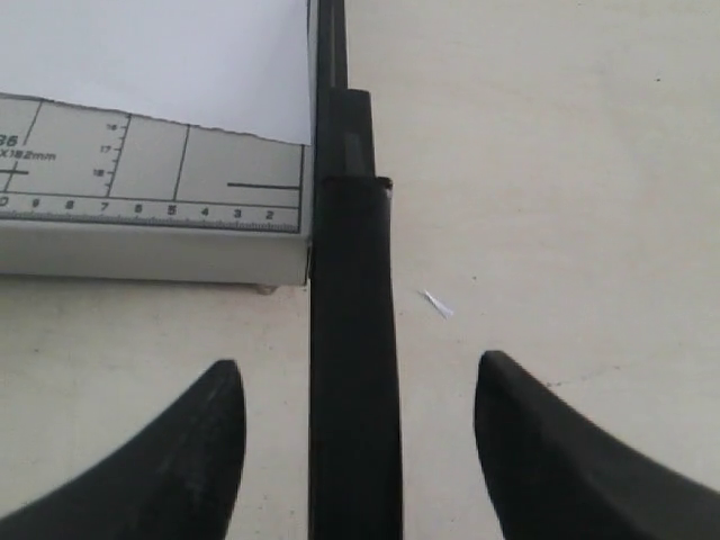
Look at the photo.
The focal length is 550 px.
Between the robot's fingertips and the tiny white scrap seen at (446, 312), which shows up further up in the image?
The tiny white scrap seen at (446, 312).
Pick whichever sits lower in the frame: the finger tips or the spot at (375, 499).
The spot at (375, 499).
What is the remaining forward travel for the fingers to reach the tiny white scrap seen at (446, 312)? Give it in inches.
3.5 in.
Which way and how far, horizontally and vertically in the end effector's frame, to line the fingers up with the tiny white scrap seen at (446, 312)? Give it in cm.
Right: 3.3 cm / down: 2.5 cm.
